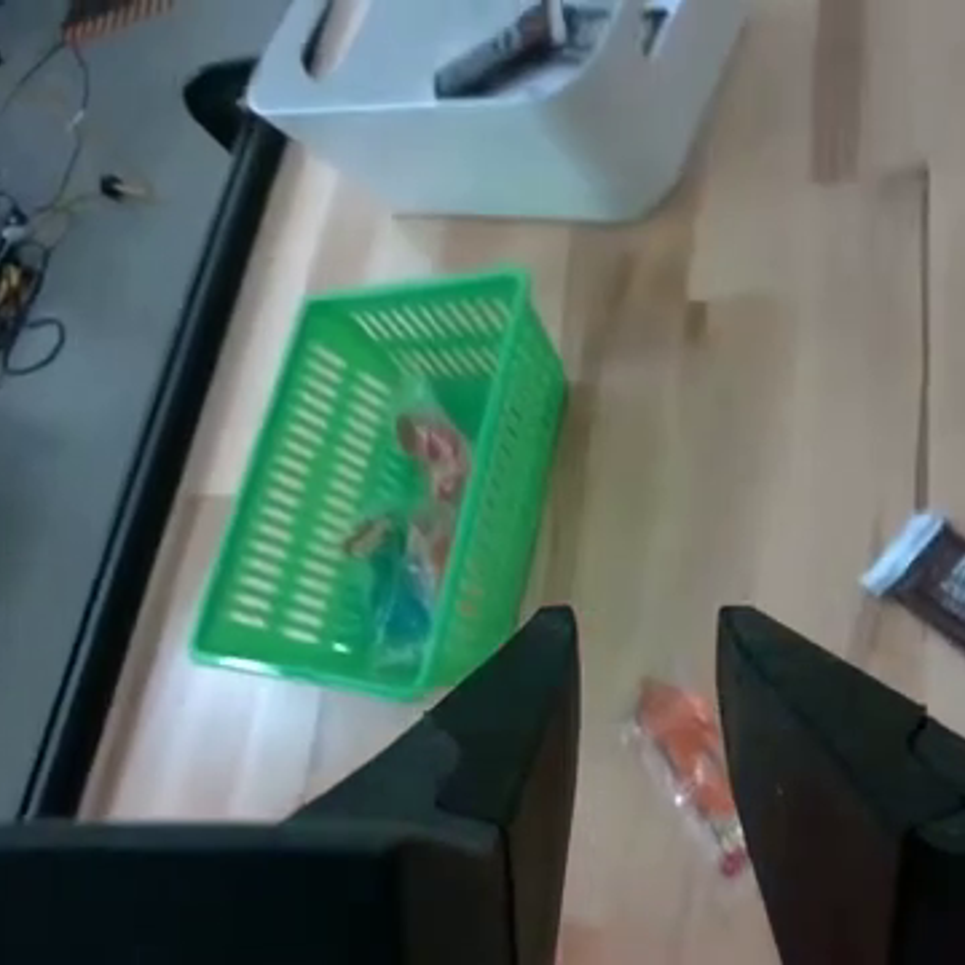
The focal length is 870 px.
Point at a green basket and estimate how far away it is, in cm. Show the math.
Pixel: (446, 331)
Opposite edges: (258, 442), (543, 508)
Span in the image = sqrt((543 - 258)^2 + (508 - 442)^2) = 293 px
Physical span: about 11.6 cm
Depth = focal length * physical span / span in the image = 870 * 11.6 / 293 = 34.4 cm
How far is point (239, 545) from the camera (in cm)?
32.7
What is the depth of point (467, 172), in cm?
36.3
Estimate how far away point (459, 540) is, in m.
0.27
